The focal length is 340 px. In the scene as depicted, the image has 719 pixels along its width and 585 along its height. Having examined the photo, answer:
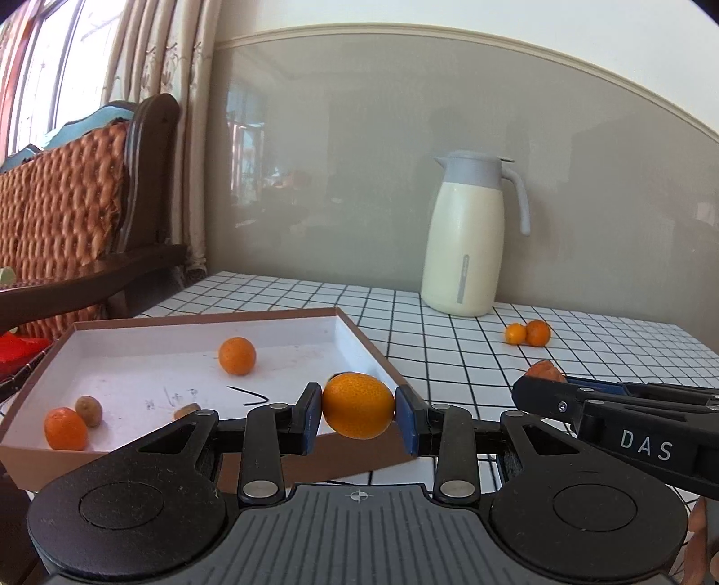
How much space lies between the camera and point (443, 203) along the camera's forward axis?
0.516 m

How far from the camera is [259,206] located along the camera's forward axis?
677 millimetres

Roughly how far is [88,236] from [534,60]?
992 millimetres

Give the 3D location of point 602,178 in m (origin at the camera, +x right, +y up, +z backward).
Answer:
(0.526, 0.286, -0.543)

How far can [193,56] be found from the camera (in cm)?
52.5

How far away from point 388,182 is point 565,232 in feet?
1.271

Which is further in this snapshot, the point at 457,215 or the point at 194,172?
the point at 194,172

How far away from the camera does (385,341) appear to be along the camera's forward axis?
44.0cm

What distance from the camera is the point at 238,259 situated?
0.720m

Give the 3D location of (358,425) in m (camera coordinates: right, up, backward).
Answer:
(0.000, -0.049, -0.139)

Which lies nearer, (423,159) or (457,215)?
(457,215)

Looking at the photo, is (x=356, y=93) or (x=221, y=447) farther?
(x=356, y=93)

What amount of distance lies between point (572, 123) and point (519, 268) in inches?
13.66

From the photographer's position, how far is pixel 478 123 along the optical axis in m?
0.560

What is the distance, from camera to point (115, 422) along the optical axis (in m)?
0.225

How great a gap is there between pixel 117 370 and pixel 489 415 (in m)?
0.392

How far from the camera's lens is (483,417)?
0.968 ft

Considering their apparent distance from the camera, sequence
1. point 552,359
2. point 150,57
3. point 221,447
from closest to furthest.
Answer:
point 221,447, point 552,359, point 150,57

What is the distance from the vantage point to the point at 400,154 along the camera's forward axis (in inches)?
23.82

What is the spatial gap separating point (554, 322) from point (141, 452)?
0.637m

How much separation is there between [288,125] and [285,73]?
12.9cm

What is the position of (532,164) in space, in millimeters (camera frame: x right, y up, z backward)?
(348, 295, -567)

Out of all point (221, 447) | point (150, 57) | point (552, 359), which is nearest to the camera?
point (221, 447)
